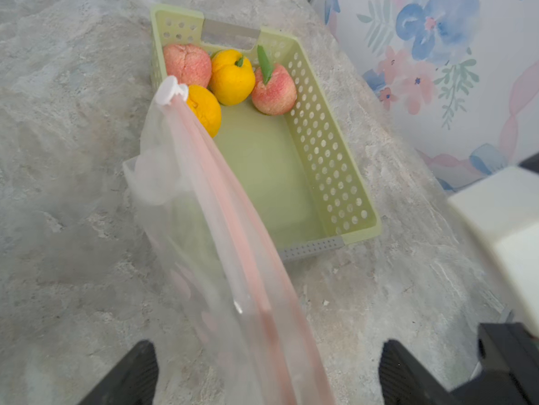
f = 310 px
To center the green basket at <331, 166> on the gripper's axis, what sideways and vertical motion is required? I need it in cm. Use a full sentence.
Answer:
Move the gripper 8.1 centimetres to the right and 8.0 centimetres down.
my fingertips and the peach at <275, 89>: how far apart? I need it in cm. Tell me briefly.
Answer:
My estimate: 36.3 centimetres.
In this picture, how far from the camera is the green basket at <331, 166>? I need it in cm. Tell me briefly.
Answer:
It's 40.0 centimetres away.
